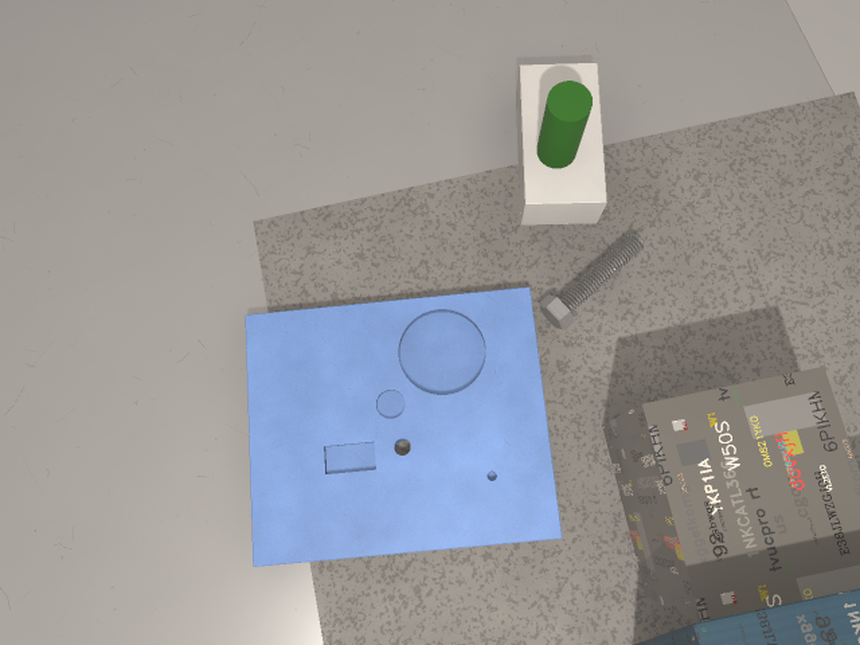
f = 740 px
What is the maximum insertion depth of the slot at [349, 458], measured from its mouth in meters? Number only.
0.005
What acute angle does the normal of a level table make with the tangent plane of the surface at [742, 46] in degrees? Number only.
90
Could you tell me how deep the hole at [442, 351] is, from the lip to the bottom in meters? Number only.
0.007
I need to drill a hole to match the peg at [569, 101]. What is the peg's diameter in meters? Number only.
0.023
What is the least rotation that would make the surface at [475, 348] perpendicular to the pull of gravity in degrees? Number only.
0
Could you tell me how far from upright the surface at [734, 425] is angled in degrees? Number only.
90
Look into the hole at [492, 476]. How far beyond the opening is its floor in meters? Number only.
0.007
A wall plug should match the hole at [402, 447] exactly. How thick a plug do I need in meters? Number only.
0.009
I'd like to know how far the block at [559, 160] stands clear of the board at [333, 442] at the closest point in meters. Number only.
0.043
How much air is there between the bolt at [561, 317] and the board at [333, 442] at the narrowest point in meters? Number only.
0.004
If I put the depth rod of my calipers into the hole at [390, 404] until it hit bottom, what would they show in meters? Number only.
0.003
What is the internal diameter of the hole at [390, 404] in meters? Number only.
0.016
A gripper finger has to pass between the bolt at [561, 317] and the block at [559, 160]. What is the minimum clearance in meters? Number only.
0.019
